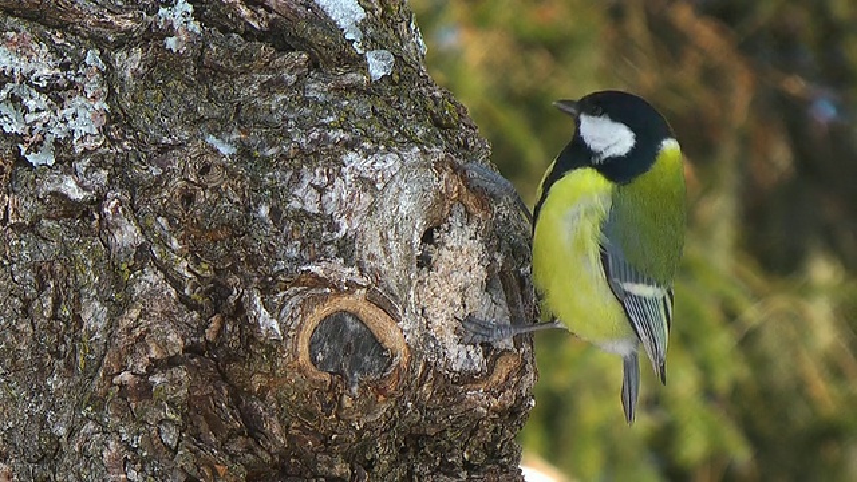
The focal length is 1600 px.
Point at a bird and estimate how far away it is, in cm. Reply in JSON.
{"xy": [608, 234], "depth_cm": 55.1}
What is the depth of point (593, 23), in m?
0.72
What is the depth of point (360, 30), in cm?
47.3
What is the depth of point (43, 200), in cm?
42.2
